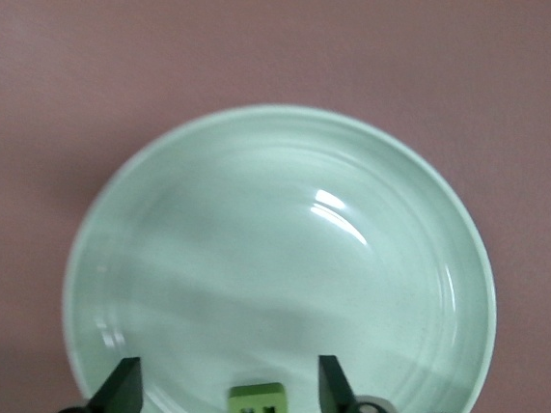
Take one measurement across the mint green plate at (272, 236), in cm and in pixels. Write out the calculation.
Real span ~ 19.4 cm
Opposite edges: (66, 284), (492, 284)
Apparent span = 492 - 66 = 426 px
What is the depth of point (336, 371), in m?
0.136
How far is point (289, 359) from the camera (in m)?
0.198
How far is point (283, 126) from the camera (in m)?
0.167
